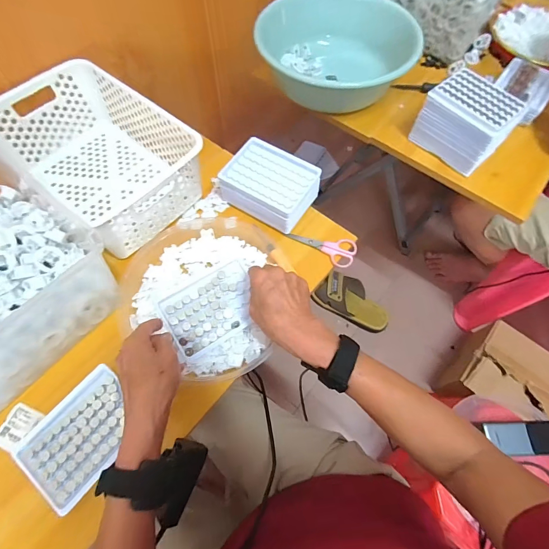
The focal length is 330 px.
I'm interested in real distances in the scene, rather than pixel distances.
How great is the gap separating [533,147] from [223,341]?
0.652 metres

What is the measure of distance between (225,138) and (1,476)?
96.7 centimetres

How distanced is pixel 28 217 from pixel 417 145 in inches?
25.09

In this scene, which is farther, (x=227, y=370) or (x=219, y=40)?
(x=219, y=40)

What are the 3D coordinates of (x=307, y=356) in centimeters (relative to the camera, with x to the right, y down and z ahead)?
(3.5, 8.7, 35.3)

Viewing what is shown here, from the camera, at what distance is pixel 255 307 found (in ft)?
1.292

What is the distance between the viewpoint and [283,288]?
0.380 m

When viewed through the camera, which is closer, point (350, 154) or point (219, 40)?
point (219, 40)

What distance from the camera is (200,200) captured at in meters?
0.560

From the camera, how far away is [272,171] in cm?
51.7

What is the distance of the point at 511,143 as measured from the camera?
618 mm

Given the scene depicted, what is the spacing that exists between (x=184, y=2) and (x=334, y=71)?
1.190 ft

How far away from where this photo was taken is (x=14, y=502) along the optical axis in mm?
374

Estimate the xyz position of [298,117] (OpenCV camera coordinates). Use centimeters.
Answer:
(8.3, -54.7, 115.7)

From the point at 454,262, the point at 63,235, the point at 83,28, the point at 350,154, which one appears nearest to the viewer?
the point at 63,235

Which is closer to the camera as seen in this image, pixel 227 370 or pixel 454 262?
pixel 227 370

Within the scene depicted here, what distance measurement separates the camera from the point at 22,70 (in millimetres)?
573

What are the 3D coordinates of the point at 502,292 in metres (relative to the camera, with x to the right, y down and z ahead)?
(0.573, 0.046, 0.836)

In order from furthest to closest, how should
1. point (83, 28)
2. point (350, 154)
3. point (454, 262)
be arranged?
point (350, 154) → point (454, 262) → point (83, 28)

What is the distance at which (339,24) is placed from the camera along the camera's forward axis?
2.144ft

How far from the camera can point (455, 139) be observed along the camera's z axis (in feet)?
1.813

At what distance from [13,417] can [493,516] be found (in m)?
0.516

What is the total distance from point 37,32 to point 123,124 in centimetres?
19.5
